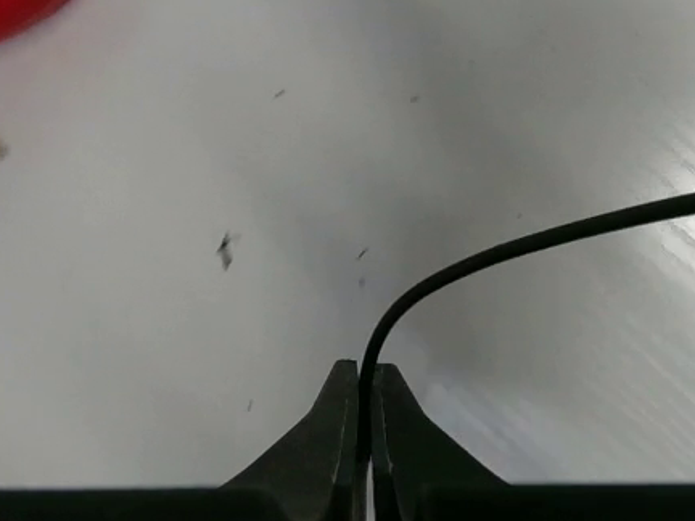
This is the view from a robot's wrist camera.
The spot at <240, 253> lies at roughly 186mm from the camera.
The spot at <264, 140> lies at roughly 177mm from the camera.
The camera is separated from the spot at <473, 389> by 168mm.
When the spot at <150, 15> and the spot at <135, 431> are compared by camera distance, the farther is the spot at <135, 431>.
